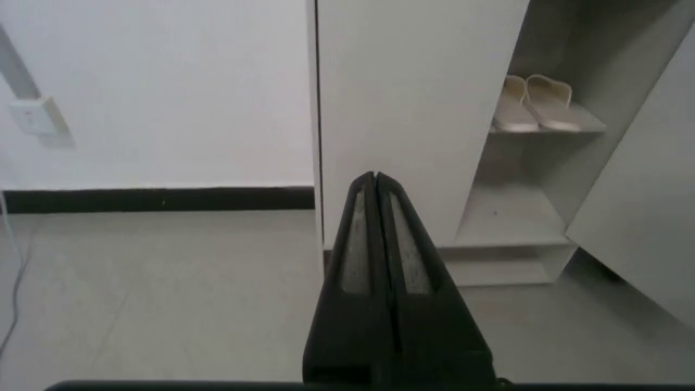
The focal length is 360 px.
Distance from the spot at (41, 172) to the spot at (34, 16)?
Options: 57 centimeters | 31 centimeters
31 centimeters

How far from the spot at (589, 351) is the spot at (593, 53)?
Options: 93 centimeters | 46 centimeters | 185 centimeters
46 centimeters

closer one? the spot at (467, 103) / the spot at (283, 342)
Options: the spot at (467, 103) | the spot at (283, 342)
the spot at (467, 103)

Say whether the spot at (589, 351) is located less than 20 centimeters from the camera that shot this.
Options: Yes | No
No

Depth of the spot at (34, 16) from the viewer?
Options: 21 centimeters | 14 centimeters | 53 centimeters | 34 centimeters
53 centimeters

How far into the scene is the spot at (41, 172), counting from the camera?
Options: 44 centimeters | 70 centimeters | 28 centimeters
70 centimeters

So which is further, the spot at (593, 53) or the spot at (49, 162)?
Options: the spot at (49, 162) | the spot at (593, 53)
the spot at (49, 162)

